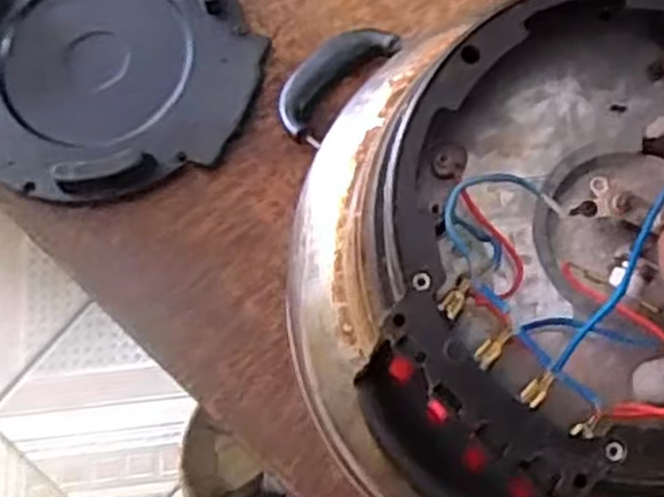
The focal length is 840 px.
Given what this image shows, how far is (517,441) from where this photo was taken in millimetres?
293

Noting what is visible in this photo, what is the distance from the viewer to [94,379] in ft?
4.621

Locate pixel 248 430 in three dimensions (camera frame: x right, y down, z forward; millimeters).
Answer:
(-44, 103, 506)

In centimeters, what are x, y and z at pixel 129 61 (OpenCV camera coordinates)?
(-12.3, -12.0, 56.1)

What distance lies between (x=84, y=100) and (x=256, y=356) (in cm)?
19.6

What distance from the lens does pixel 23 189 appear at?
553mm

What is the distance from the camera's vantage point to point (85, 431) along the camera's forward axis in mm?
1380

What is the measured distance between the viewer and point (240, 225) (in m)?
0.531

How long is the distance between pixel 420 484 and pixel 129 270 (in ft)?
0.893

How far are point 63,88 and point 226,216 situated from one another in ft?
0.443

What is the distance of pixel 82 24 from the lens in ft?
1.891

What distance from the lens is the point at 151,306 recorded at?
1.750ft

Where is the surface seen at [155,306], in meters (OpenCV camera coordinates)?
(-0.100, 0.033, 0.533)

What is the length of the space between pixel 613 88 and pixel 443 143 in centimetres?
8.0

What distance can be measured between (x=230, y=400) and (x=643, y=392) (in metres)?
0.260

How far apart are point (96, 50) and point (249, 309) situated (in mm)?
199

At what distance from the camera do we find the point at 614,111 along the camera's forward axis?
1.157ft

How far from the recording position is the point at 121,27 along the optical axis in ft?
1.866
